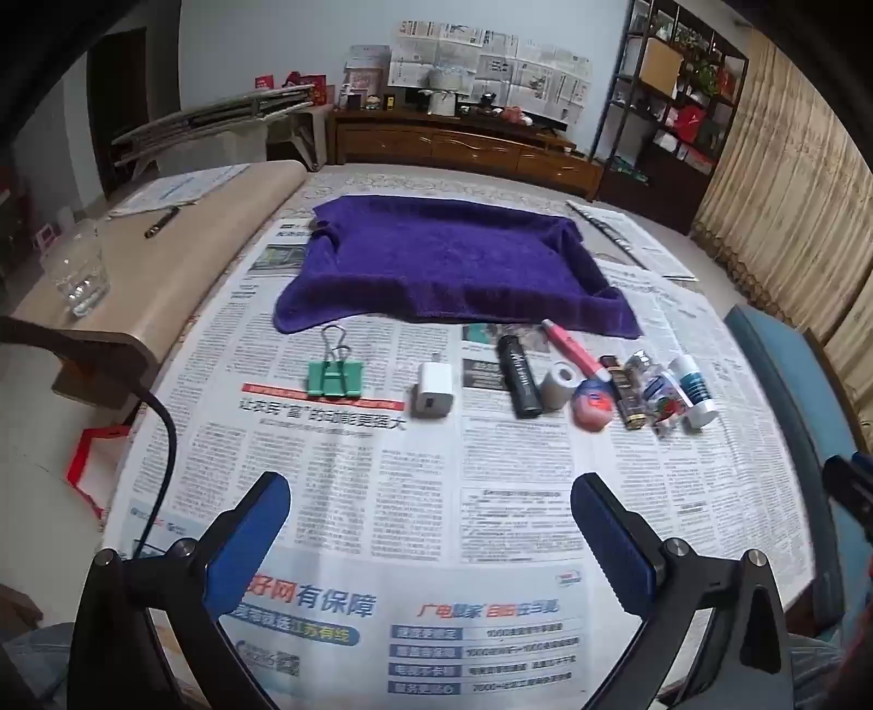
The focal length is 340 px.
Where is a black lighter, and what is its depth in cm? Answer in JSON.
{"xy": [513, 363], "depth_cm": 27.7}
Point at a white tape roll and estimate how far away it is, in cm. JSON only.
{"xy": [562, 380], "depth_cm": 24.8}
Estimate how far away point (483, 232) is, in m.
0.43
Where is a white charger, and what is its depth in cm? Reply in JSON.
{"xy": [435, 392], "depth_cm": 23.2}
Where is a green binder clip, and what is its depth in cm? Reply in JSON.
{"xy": [334, 376], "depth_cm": 24.4}
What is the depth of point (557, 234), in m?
0.43
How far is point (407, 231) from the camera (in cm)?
41.2
